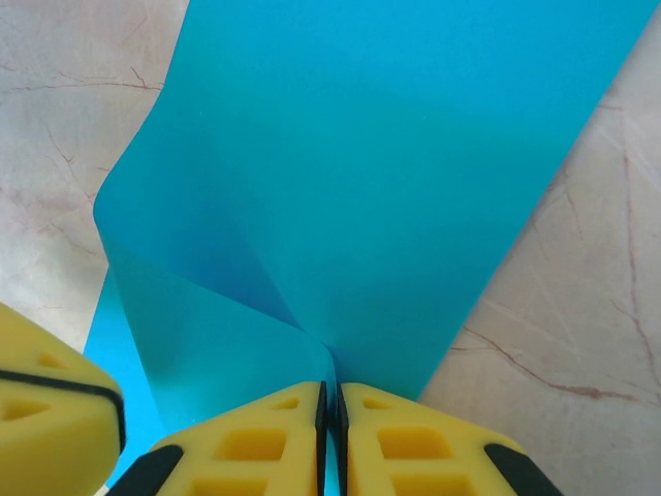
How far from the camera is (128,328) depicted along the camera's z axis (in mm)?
123

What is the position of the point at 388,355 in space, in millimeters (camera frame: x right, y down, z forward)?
(14, 23, 87)

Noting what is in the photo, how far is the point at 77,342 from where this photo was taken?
134mm

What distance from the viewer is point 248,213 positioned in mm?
99

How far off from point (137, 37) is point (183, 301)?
0.241ft

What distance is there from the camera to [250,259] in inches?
3.94

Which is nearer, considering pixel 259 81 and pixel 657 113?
pixel 657 113

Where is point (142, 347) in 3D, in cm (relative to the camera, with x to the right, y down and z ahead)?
(-5.5, 2.9, 12.0)

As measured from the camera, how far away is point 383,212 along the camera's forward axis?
8.4 cm

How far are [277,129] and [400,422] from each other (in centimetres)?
6.7

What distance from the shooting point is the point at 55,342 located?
7.8cm

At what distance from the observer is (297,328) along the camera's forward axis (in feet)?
0.315

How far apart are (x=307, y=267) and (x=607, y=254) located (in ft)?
0.191

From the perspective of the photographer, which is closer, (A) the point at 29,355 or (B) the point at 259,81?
(A) the point at 29,355

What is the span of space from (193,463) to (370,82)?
0.247 feet

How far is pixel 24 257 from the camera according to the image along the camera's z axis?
5.63 inches

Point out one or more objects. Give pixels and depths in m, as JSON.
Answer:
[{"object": "sheet", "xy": [392, 155], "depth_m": 0.083}]

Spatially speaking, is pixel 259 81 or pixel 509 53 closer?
pixel 509 53
